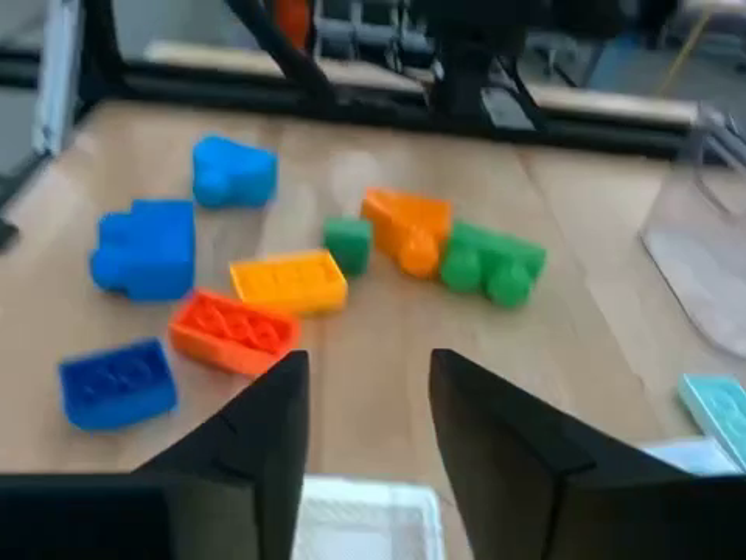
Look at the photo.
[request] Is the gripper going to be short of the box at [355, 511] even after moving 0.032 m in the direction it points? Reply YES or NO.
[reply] YES
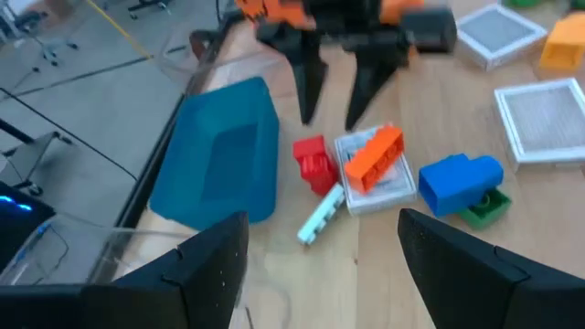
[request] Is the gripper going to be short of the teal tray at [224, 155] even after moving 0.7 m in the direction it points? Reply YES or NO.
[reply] NO
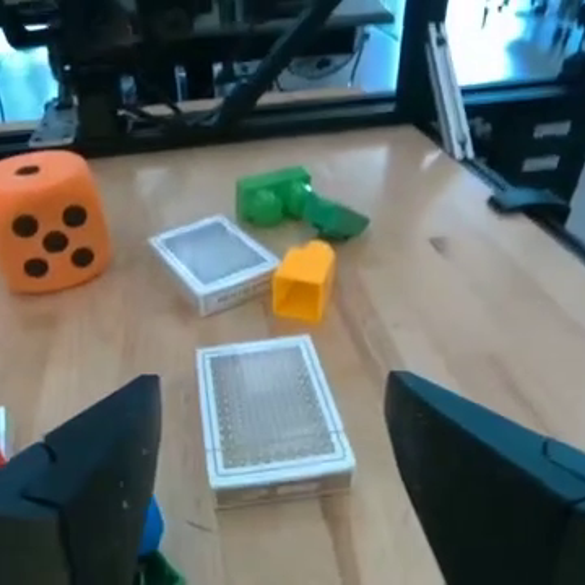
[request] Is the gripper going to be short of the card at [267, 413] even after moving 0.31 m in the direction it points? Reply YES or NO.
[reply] NO
